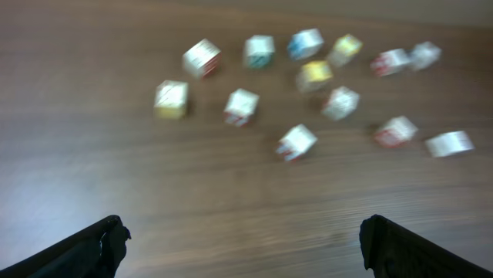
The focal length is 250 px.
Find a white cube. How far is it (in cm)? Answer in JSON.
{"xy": [451, 143], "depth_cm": 36.8}
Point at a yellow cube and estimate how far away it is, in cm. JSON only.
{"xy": [172, 92], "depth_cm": 30.6}
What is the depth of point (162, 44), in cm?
36.6
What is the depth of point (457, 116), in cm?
43.5
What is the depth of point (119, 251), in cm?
9.2
